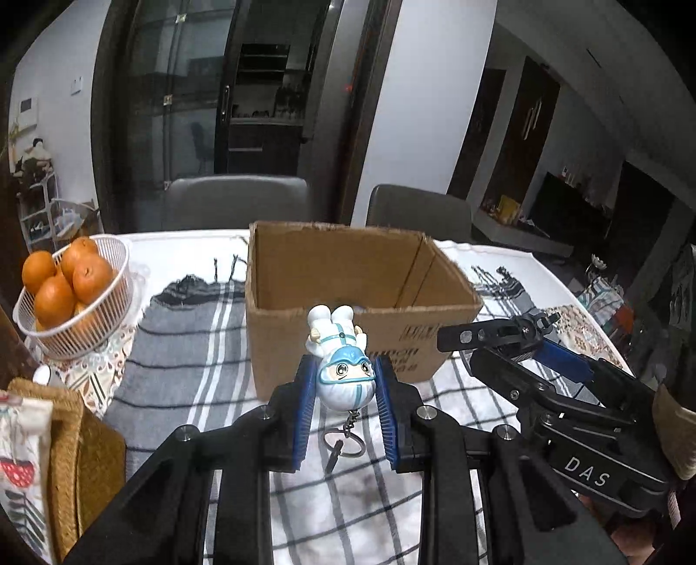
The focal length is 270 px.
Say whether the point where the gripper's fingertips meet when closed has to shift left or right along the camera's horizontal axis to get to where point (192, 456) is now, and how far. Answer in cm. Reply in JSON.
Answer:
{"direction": "left", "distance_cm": 4.2}

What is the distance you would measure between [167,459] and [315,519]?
0.223m

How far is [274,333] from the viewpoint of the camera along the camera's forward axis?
0.206 meters

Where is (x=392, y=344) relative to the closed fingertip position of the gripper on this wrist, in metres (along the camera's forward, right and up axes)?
(0.122, 0.046, -0.012)

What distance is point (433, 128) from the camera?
1.227 meters

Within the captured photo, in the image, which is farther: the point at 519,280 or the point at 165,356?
the point at 519,280

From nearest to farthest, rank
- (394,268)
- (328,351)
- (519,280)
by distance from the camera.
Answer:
(328,351) → (394,268) → (519,280)

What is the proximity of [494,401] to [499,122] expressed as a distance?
9.768 ft

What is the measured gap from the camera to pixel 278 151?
9.067 feet

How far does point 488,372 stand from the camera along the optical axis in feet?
0.398

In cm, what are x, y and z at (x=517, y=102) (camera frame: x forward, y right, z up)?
(172.7, 174.1, 194.7)

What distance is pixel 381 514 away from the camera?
204mm

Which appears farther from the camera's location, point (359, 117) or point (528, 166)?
point (528, 166)

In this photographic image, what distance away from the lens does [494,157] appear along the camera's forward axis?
2225mm

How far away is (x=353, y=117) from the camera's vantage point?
1218 millimetres

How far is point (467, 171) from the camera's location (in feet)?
8.710

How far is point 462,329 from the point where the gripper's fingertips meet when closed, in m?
0.066

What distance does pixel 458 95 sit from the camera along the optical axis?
109.6cm

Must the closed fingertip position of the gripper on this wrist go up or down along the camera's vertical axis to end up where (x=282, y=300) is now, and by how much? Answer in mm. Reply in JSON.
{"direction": "up", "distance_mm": 29}

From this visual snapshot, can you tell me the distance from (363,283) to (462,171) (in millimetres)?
3100

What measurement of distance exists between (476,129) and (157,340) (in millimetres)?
3398

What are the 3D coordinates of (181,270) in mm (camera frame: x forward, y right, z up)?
(429, -303, 47)

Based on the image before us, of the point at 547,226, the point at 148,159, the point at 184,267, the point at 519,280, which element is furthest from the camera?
the point at 547,226

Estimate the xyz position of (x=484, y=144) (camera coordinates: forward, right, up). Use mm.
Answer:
(2320, 1550, 1680)

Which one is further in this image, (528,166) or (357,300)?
(528,166)

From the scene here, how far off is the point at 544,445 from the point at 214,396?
0.314 metres

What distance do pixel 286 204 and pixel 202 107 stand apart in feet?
3.370
